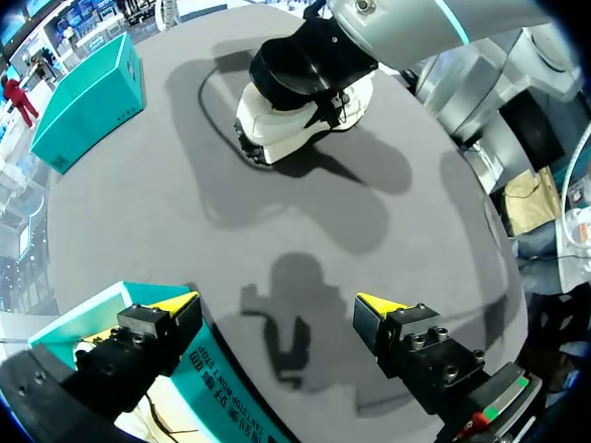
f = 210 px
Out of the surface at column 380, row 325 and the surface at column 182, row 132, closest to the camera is the surface at column 380, row 325.
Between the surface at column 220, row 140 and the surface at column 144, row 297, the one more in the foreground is the surface at column 144, row 297.
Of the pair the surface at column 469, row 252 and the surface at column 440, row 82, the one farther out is the surface at column 440, row 82.
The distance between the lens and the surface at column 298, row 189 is 31.5cm.
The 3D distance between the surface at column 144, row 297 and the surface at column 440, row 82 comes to 92.6cm.
